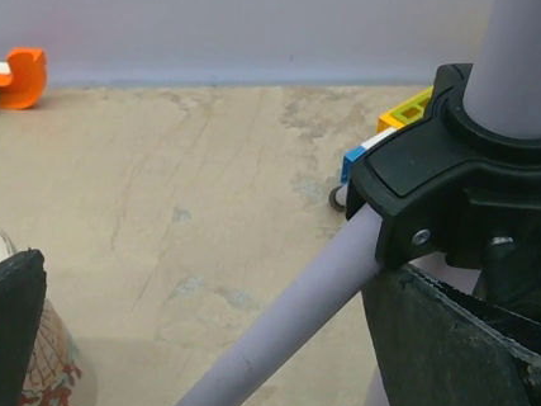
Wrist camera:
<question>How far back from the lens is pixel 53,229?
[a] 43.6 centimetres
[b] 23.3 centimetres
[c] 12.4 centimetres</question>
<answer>a</answer>
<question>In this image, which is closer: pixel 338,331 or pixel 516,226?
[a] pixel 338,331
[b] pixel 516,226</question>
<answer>b</answer>
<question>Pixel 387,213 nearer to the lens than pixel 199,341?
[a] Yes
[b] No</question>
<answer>a</answer>
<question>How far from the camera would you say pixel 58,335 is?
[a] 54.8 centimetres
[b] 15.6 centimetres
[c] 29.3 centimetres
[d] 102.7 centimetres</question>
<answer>c</answer>
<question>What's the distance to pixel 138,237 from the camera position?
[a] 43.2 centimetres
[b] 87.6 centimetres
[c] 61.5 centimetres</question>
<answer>a</answer>
